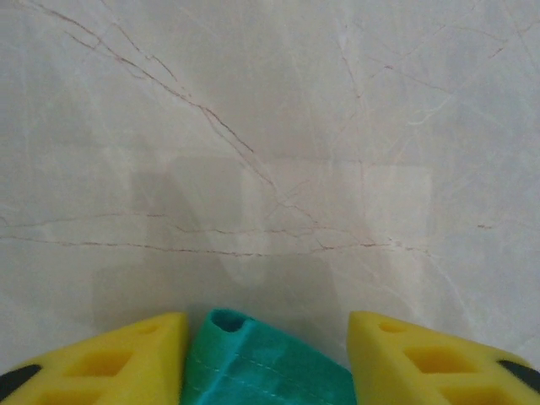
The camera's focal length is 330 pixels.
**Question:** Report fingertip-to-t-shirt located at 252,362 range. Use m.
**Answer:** 0.010 m, roughly.

